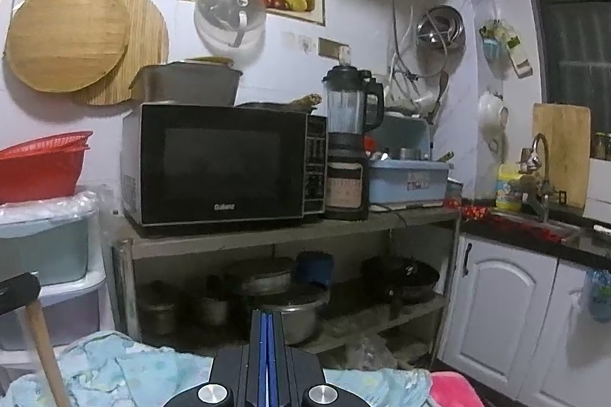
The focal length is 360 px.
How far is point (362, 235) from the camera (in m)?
1.472
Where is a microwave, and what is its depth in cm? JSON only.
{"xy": [196, 166], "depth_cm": 73.0}
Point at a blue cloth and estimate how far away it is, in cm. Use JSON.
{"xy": [118, 376], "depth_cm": 52.5}
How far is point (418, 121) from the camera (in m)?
1.269
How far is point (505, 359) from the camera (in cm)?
107.1
